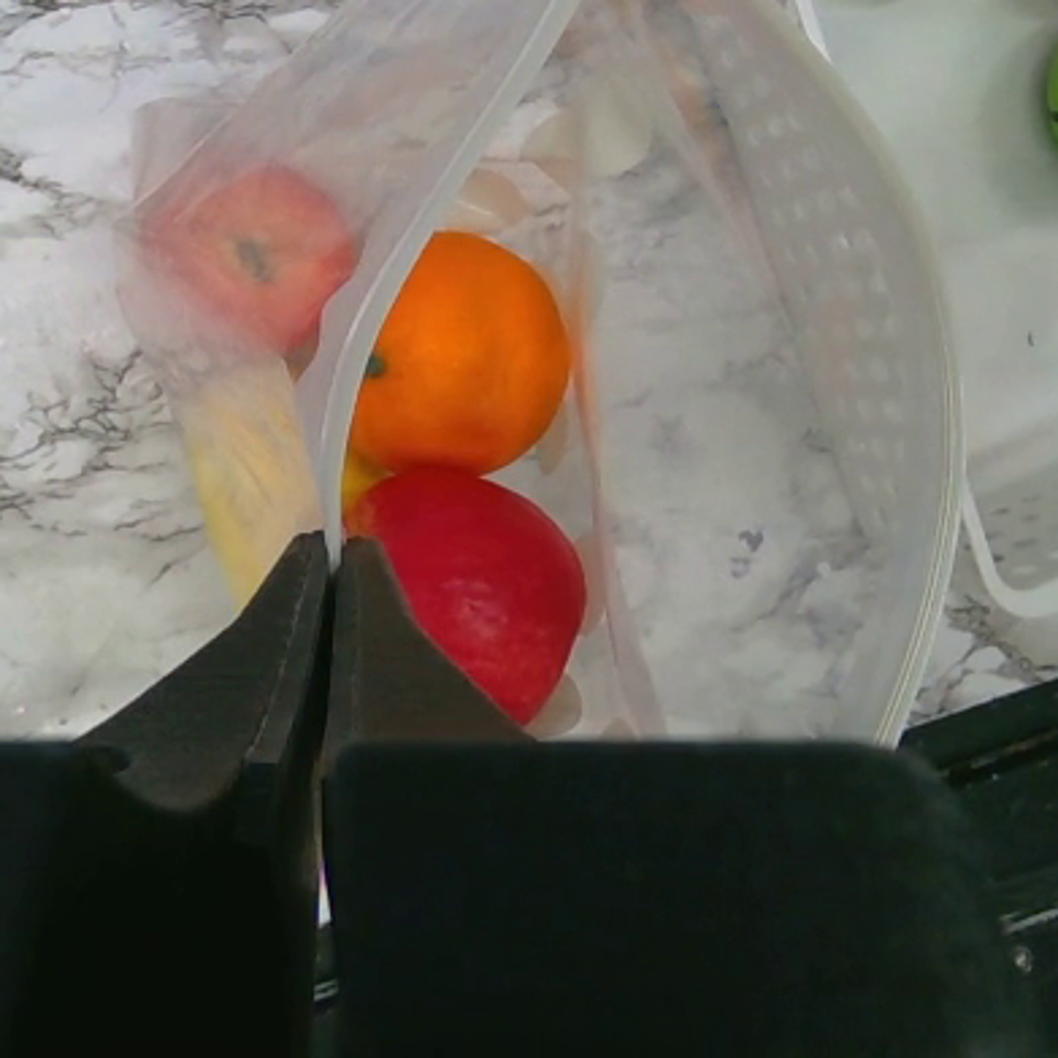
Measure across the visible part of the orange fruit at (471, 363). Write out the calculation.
Actual size: about 6.5 cm
Edge pixels: (431, 464), (515, 256)
Size in pixels = sqrt((515 - 431)^2 + (464 - 256)^2) = 224 px
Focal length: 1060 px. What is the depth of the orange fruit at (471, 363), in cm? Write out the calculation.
Distance = focal length * actual size / size in pixels = 1060 * 6.5 / 224 = 30.8 cm
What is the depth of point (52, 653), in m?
0.38
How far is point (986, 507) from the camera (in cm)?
40.7
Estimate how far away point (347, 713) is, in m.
0.09
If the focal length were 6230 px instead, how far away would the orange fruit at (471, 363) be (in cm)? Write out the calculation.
Distance = focal length * actual size / size in pixels = 6230 * 6.5 / 224 = 180.8 cm
